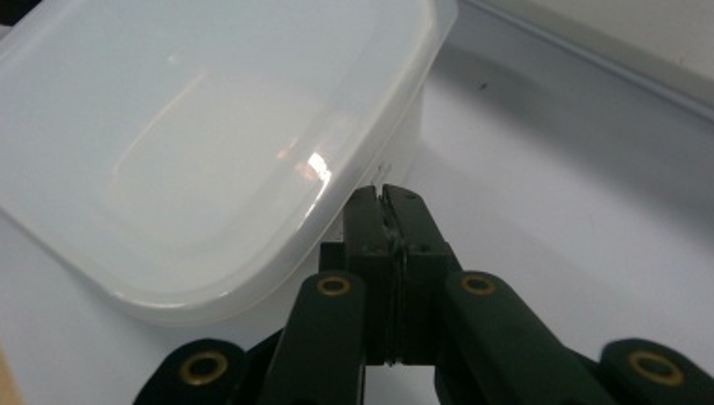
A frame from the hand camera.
Estimate depth: the point at (x=512, y=107).
0.163 metres

Can you tell how far the point at (x=518, y=321) is from the camera?
0.061 metres

What distance is the point at (x=8, y=362) from the camera at?
0.149 metres

How far do you reckon the point at (x=424, y=293) is from the point at (x=8, y=362)?
0.167 metres

Checking: how far is the point at (x=424, y=293) from my camera right now?
0.075 metres

How much distance lies between the point at (x=703, y=135) and the point at (x=409, y=389), point to point?
0.135 metres

Could you estimate how far the point at (x=703, y=135) is from the camera?
0.147 metres

